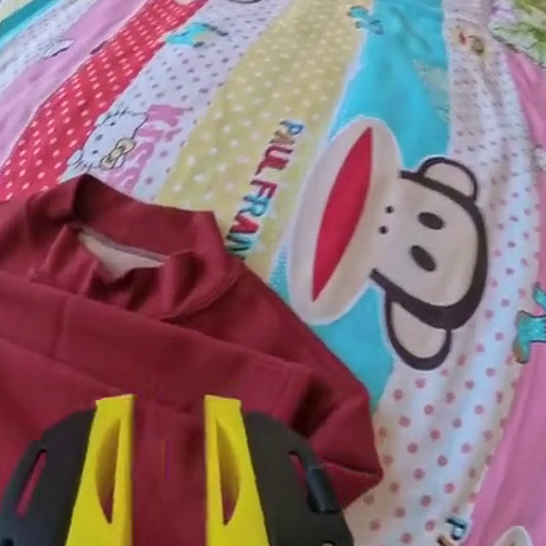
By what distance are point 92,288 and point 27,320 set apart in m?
0.052

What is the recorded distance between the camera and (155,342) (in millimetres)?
203

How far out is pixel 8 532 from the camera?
0.044 meters

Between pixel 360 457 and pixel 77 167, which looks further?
pixel 77 167

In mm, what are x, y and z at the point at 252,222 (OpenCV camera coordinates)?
(-14, -37, 265)

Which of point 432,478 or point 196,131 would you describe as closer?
point 432,478

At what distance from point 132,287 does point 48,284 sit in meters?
0.068

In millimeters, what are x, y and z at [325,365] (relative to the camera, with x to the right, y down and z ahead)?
(33, 55, 217)

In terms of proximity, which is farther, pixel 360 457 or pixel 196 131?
pixel 196 131

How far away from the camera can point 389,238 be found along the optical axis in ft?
0.876

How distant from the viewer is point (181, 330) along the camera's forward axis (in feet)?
0.678

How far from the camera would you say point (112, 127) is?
1.017 ft

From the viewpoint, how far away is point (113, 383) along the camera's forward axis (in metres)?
0.197

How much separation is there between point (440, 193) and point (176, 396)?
25.9 cm

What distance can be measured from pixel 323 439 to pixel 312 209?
16.1 cm

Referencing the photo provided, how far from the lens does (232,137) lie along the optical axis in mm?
300

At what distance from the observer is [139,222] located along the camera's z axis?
25.9 centimetres

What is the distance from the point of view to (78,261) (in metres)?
0.238

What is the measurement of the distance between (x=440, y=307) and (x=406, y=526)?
14.9 centimetres

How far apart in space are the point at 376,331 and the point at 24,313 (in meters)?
0.243

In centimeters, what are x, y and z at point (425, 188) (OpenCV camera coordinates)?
(12.4, -7.4, 28.8)
